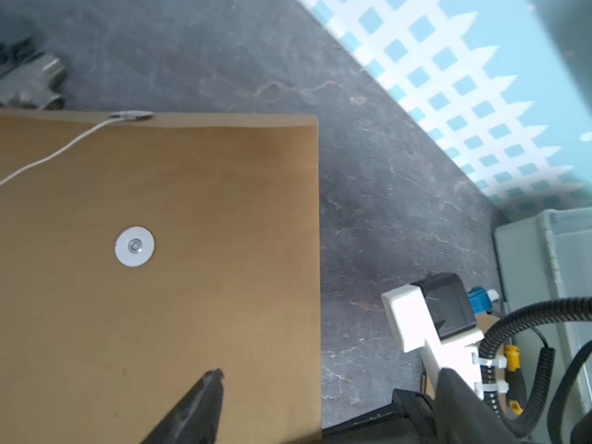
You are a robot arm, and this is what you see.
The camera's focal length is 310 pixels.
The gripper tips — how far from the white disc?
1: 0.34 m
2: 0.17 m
2
